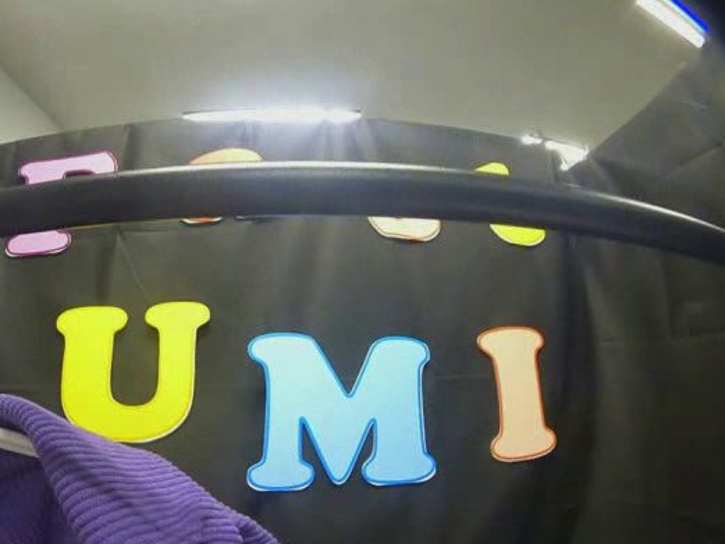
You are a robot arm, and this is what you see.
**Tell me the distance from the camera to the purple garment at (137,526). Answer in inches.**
~3.5 in

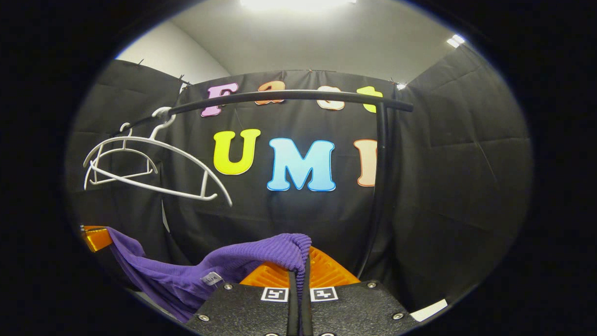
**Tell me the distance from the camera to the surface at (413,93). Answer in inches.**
~28.0 in

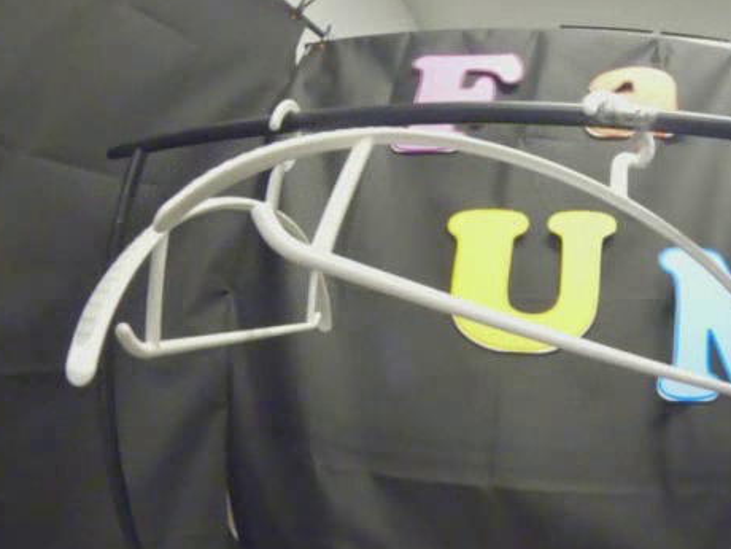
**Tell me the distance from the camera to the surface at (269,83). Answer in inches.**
~50.3 in

